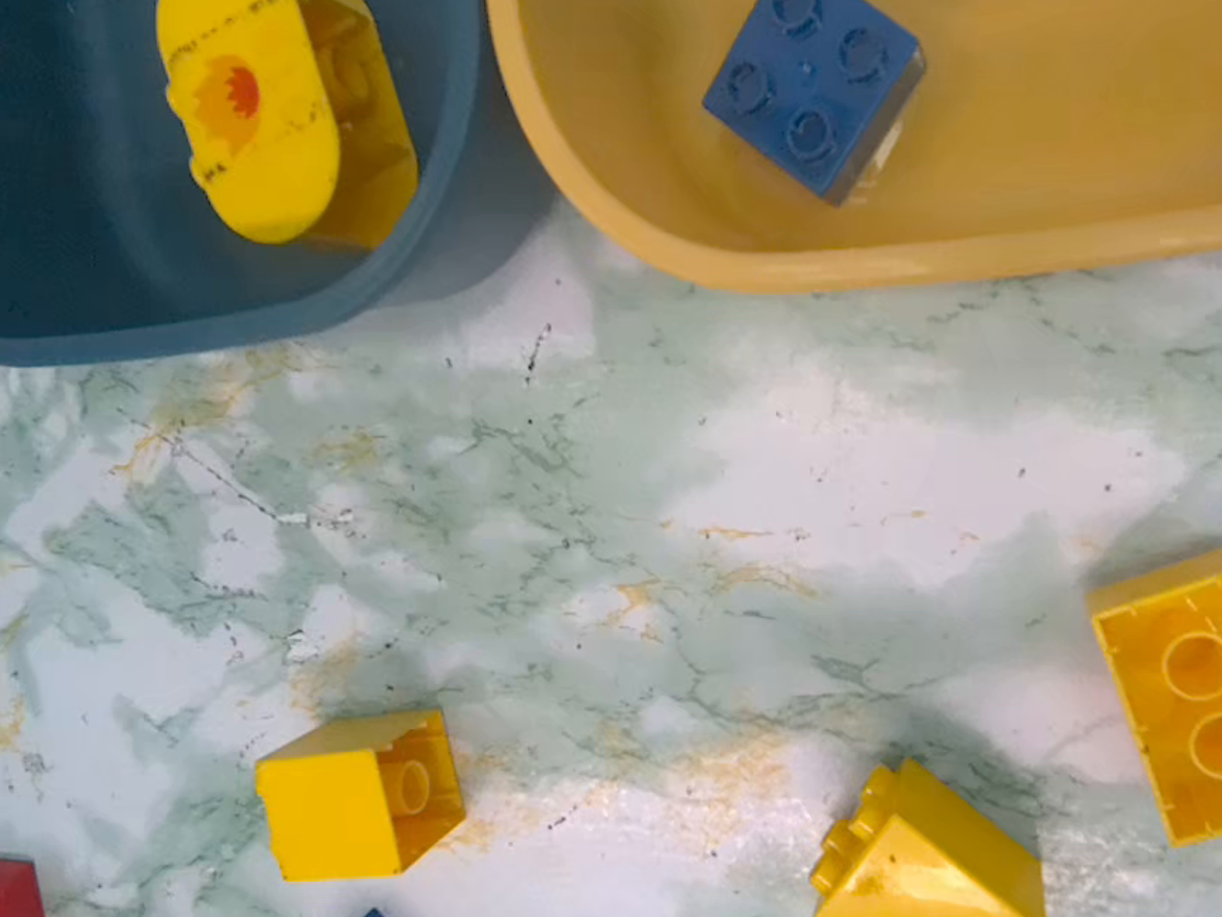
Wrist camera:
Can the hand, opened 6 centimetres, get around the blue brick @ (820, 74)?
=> yes
